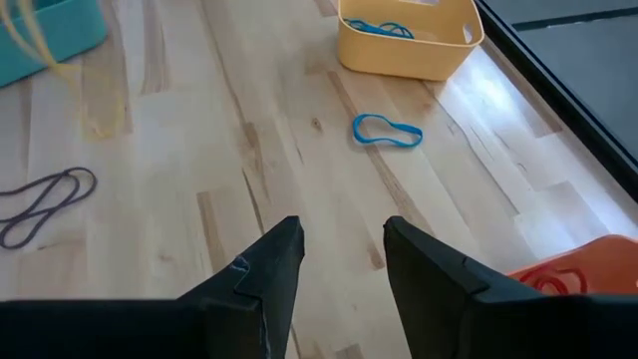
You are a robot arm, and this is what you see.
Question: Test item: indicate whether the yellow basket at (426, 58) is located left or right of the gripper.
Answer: Right.

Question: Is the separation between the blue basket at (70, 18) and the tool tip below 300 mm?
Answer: No.

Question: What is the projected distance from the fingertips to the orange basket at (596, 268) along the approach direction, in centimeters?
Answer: 11.4 cm.

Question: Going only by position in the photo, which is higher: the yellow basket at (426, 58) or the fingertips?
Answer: The yellow basket at (426, 58).

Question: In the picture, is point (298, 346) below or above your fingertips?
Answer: Below.

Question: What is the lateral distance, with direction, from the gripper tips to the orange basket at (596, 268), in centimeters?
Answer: 20.7 cm right.

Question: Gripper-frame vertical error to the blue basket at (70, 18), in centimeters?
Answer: 9.0 cm up.

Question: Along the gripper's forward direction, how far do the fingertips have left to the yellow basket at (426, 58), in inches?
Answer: 10.6 in.

